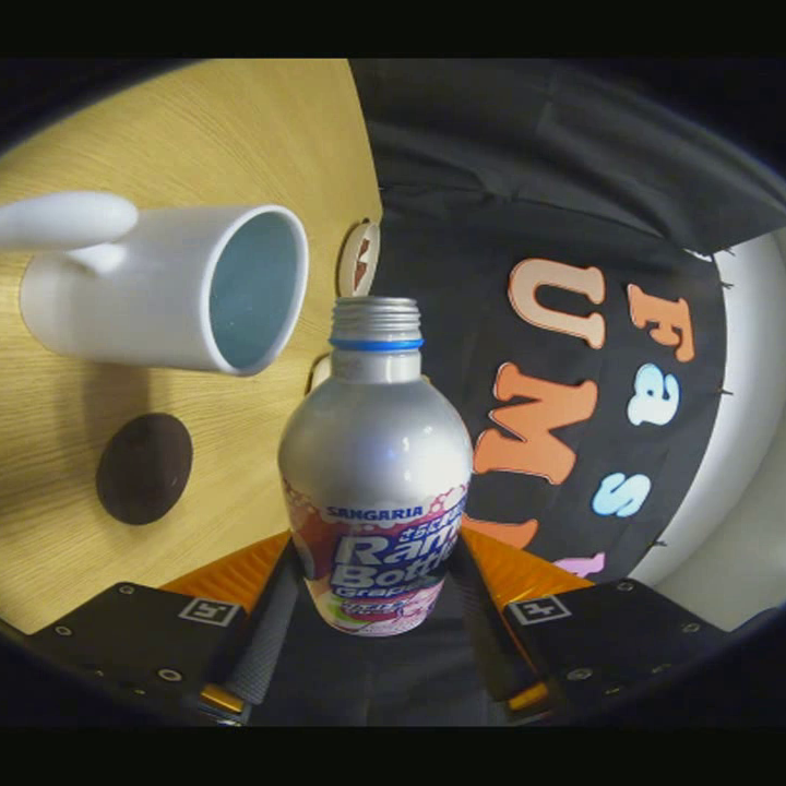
open gripper how much for the bottle, in mm? Use a full sentence.
Answer:
The estimated width of the bottle is 61 mm.
